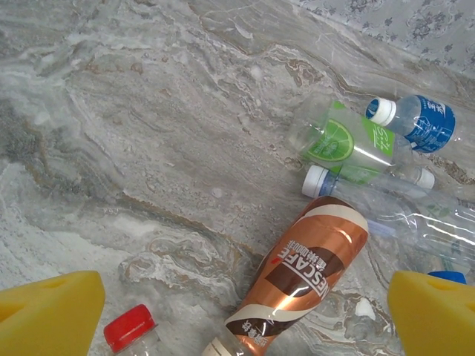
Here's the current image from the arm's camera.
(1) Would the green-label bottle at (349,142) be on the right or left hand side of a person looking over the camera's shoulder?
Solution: right
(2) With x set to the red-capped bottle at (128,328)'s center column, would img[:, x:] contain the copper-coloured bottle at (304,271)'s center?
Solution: yes
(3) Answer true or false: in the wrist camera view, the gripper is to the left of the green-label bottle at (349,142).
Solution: true
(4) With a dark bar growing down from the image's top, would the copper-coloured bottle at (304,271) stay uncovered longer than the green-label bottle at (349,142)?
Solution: yes
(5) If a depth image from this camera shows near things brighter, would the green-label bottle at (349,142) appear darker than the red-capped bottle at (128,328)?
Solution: yes
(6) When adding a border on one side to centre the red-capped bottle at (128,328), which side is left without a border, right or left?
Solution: right
